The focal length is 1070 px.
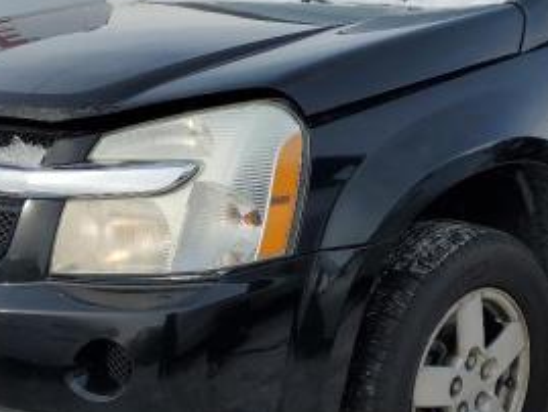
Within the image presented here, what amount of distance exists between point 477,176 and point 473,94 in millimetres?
221

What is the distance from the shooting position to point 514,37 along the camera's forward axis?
2440 mm

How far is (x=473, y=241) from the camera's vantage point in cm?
227

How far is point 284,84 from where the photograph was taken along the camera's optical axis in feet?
6.62

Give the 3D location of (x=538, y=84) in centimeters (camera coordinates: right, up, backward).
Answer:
(62, 28, -245)

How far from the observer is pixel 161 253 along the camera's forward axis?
195 cm

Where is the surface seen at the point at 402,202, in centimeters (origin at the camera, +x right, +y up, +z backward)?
(26, 1, -211)

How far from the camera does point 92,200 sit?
197 cm

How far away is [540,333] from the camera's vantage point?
8.16 feet

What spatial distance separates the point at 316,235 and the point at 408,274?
0.28m

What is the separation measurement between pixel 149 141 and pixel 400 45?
579 millimetres

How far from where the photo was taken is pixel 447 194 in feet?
8.00

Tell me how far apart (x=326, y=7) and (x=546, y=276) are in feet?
2.87

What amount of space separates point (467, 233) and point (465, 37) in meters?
0.43

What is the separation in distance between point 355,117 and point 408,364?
20.0 inches

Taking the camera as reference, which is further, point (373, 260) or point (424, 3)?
point (424, 3)

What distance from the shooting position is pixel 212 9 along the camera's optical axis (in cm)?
280

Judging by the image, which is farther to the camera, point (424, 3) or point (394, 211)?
point (424, 3)

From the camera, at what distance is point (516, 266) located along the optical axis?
237 cm

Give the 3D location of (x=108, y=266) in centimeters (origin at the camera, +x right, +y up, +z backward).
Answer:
(-30, -11, -196)
